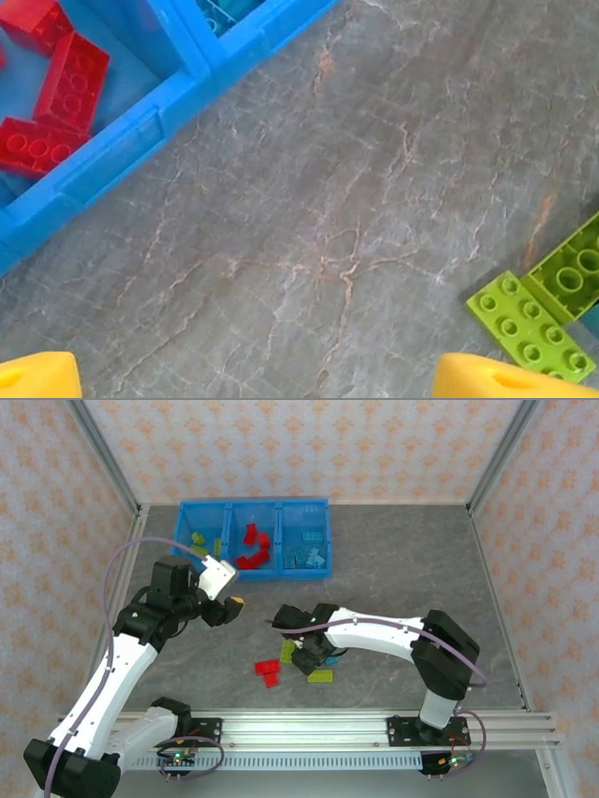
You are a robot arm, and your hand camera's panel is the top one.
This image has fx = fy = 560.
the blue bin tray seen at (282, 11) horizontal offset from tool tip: 17 millimeters right
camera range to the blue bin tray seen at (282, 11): 343 millimeters
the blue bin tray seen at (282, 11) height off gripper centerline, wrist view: 13 millimeters up
